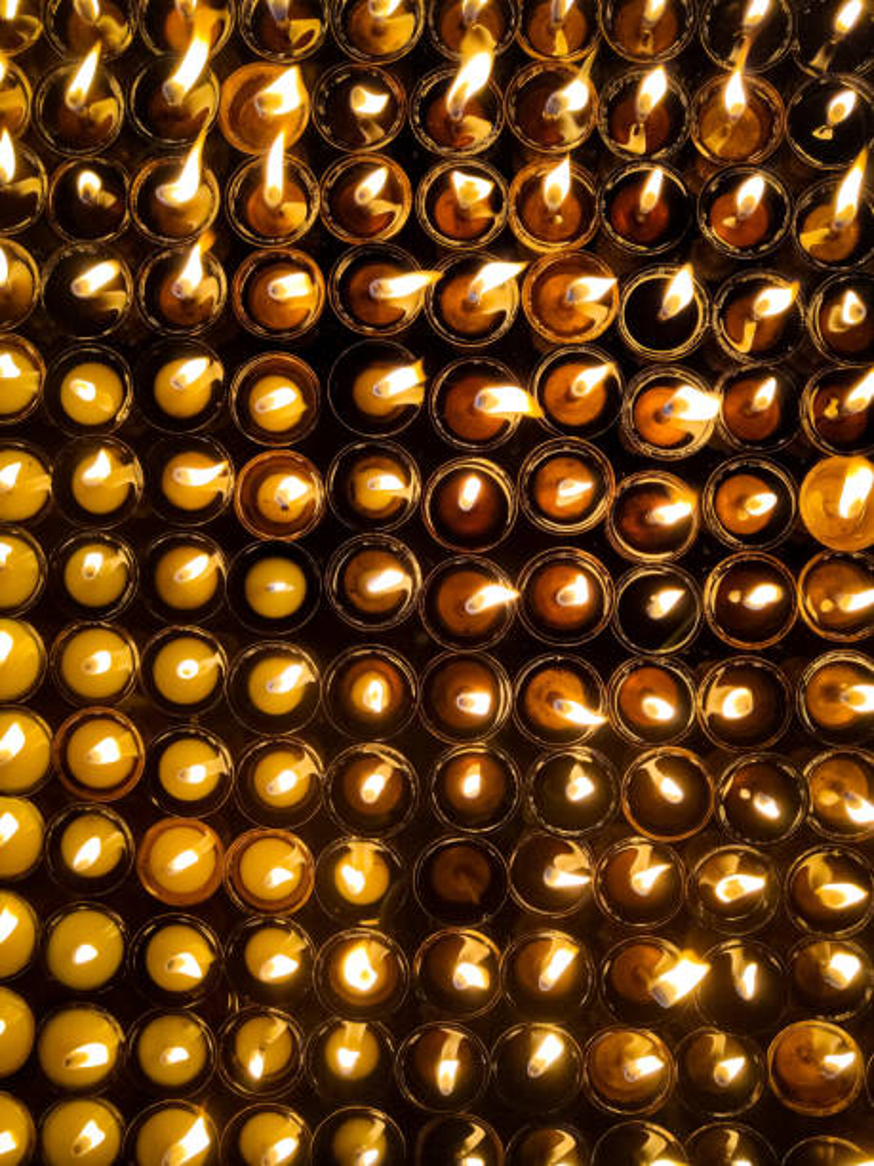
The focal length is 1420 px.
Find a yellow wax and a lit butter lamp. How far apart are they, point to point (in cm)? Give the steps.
Yellow wax: at (79, 1046), depth ≈ 77.5 cm
Lit butter lamp: at (459, 103), depth ≈ 78.0 cm
Offset across the image ≈ 55.7 cm
Depth offset = 78.0 − 77.5 = 0.5 cm
Total distance = √(offset across the image² + depth offset²) = √(55.7² + 0.5²) = 55.7 cm
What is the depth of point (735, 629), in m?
0.795
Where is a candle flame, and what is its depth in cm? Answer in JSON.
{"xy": [850, 195], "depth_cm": 78.6}
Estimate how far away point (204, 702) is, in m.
0.783
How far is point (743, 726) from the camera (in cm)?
79.3
